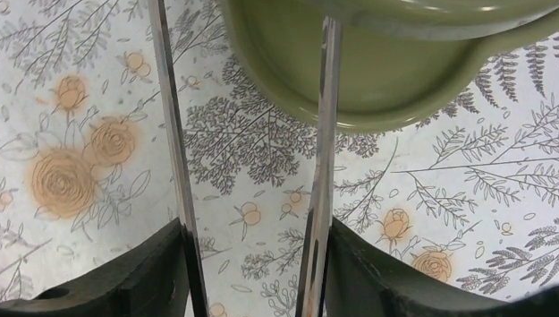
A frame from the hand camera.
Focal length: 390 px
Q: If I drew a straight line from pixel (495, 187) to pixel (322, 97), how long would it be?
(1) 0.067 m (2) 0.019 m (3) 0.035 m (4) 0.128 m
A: (4) 0.128 m
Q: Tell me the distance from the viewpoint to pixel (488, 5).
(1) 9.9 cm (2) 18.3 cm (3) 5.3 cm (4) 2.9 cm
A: (1) 9.9 cm
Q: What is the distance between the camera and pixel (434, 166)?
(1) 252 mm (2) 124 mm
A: (1) 252 mm
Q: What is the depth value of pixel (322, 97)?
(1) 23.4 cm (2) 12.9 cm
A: (1) 23.4 cm
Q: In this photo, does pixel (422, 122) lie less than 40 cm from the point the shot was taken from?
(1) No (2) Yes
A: (2) Yes
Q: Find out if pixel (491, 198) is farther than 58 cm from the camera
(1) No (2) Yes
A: (1) No
